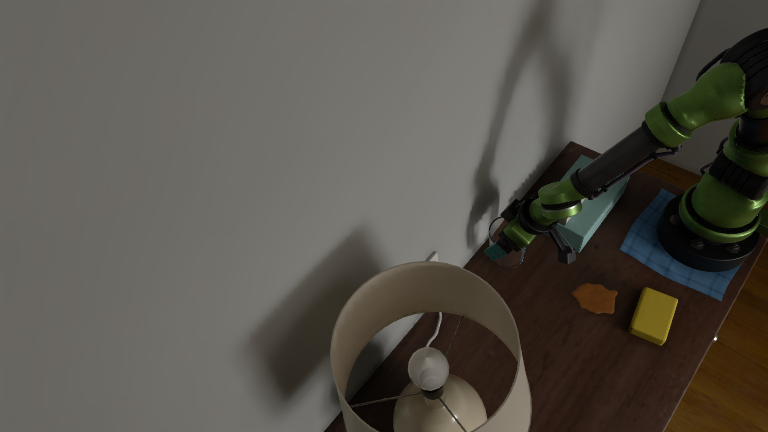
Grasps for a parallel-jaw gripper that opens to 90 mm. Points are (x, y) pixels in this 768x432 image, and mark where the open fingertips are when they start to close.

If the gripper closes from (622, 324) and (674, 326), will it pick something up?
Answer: Yes

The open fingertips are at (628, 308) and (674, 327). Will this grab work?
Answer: Yes

